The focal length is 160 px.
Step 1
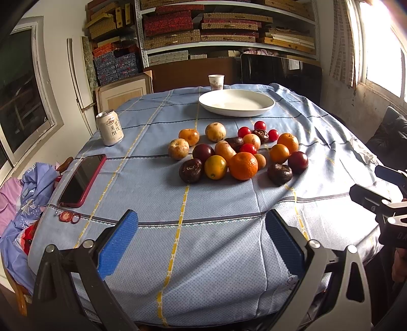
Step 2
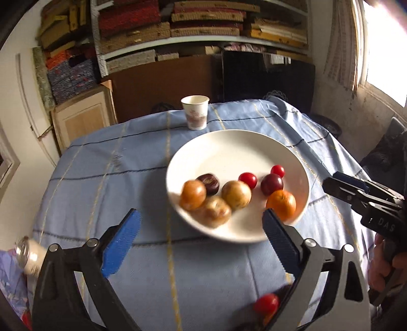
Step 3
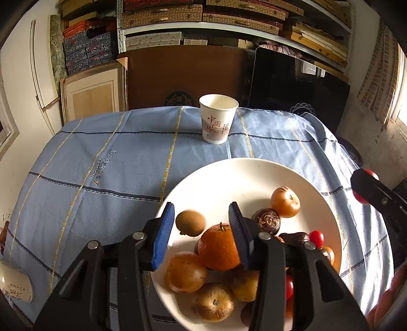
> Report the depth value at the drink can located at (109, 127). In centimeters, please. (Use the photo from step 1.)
34.9 cm
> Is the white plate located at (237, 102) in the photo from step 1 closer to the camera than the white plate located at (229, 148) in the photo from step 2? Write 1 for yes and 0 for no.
0
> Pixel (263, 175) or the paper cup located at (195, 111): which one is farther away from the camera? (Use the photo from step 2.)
The paper cup located at (195, 111)
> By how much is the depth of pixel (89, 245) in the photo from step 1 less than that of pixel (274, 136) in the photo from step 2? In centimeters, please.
33.6 cm
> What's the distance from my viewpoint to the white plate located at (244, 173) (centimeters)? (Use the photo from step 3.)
23.4 cm
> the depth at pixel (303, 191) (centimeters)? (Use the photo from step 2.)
22.8 cm
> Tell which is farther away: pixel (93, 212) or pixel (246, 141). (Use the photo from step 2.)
Pixel (246, 141)
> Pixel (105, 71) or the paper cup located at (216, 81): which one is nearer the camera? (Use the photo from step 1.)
The paper cup located at (216, 81)
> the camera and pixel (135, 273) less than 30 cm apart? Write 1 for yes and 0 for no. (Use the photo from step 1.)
1
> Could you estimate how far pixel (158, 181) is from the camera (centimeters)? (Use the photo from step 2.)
30.0 cm
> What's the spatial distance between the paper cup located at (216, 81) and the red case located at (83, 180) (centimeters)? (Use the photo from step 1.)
63.3 cm
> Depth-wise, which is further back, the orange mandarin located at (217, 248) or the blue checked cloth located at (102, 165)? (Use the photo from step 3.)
The blue checked cloth
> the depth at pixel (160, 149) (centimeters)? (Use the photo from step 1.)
34.1 cm
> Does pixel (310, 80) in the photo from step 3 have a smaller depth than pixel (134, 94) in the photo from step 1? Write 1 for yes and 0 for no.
1
